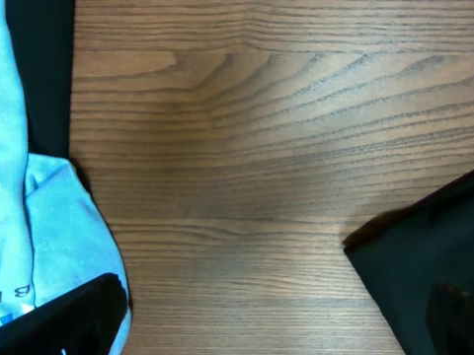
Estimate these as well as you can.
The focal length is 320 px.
If you cut the photo in half but wanted to keep the dark fabric at x=39, y=19, which half would you throw away, right or left?
A. left B. right
B. right
When the cloth at x=37, y=245 is dragged toward the photo's centre, which side of it trails, left or right?
A. left B. right
A. left
